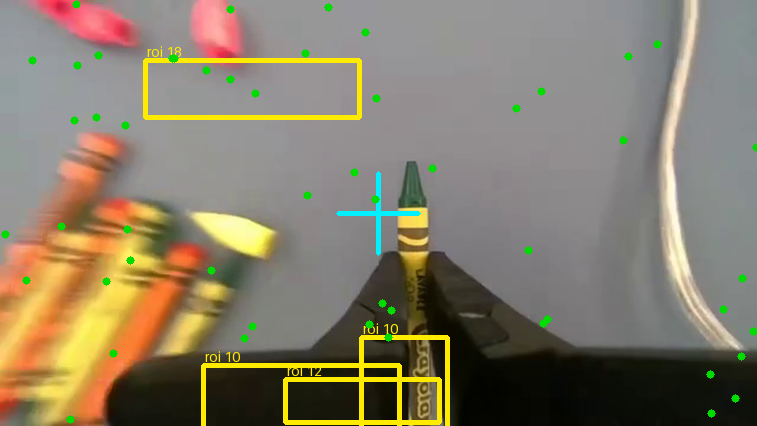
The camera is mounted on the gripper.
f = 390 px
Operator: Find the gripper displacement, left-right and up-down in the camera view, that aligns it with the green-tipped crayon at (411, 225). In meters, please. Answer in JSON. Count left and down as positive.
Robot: {"left_m": 0.002, "down_m": -0.015}
